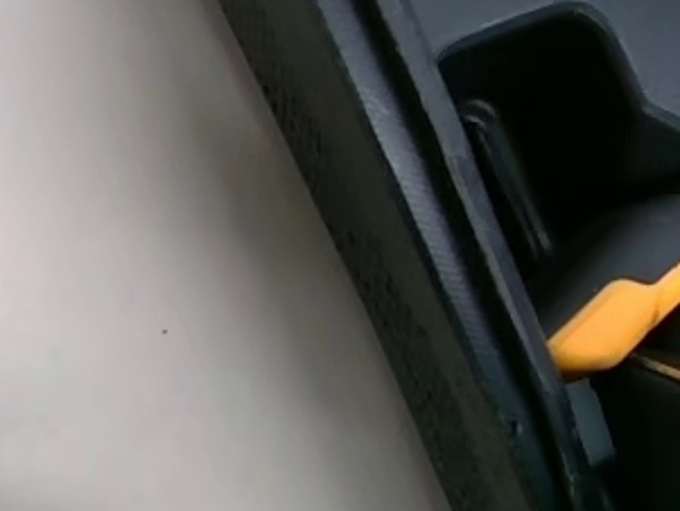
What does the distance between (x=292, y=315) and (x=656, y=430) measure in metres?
0.04

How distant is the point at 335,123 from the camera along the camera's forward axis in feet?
0.33

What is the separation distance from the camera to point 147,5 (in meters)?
0.12

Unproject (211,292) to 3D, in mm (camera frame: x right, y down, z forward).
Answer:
(-16, 5, 110)

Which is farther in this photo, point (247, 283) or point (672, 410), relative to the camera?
point (247, 283)

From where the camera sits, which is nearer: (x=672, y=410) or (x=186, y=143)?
(x=672, y=410)

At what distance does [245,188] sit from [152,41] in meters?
0.02

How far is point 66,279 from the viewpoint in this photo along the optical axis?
106 mm

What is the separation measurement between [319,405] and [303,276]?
17mm

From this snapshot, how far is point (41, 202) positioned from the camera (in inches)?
4.23

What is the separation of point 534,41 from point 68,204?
2.30 inches

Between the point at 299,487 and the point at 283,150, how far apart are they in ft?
0.14

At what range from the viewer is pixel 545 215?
0.377 feet

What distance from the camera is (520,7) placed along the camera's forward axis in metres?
0.10

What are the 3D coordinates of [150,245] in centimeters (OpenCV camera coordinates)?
(-2.4, -0.1, 11.0)

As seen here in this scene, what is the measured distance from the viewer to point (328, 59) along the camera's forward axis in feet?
0.32

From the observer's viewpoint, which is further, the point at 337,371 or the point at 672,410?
the point at 337,371

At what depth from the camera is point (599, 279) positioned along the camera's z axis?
0.10 m

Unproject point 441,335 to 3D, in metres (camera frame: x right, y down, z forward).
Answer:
(0.011, 0.009, 0.096)

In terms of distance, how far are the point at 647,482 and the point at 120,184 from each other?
6.9 centimetres

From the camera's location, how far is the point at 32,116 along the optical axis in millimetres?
109
